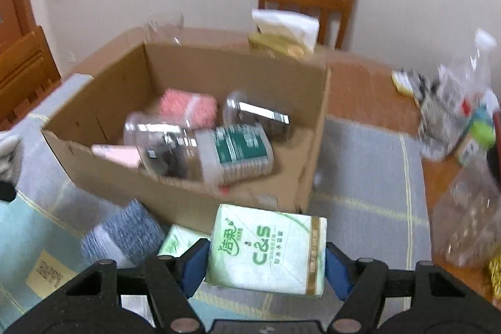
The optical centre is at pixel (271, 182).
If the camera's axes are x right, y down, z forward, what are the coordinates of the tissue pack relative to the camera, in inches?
(0.0, 1.2, 4.7)
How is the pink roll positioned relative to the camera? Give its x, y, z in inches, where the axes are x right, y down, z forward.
(-4.3, -4.1, 14.2)
